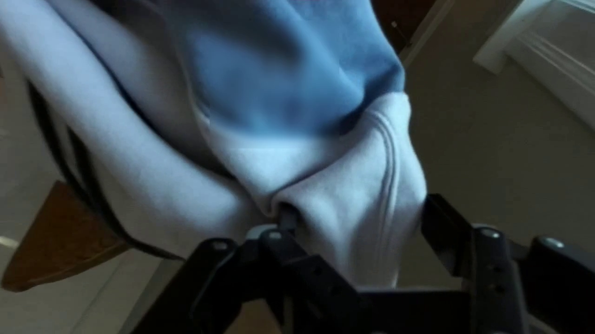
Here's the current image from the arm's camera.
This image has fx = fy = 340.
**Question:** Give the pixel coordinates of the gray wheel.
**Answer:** Can't see any gray wheel

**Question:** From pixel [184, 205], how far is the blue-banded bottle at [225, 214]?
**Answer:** No blue-banded bottle in view

**Question:** Find the jersey and give the pixel.
**Answer:** [261, 107]

